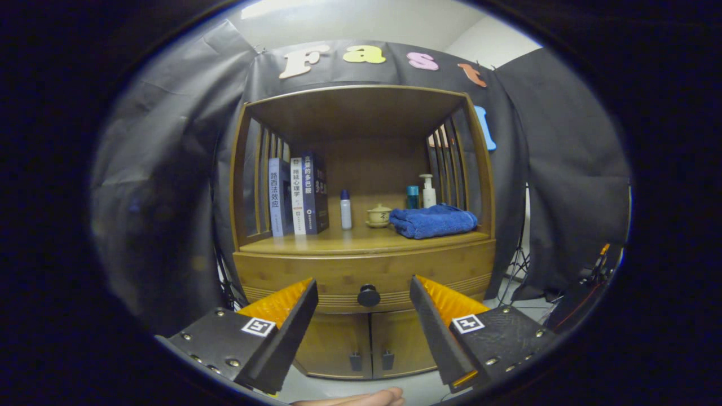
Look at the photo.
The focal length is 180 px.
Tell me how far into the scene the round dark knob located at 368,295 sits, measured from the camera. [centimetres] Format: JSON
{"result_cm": 26.3}
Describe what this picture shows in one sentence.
A two-jawed gripper is in front of a wooden cabinet holding books, bottles, a small lidded cup and a blue towel, with dark cloth and colourful letters behind it.
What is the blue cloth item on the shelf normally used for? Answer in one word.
Drying
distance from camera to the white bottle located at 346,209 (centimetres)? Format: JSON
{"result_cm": 56.1}
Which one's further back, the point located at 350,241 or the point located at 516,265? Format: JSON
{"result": "point located at 516,265"}
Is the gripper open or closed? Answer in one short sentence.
The gripper is open.
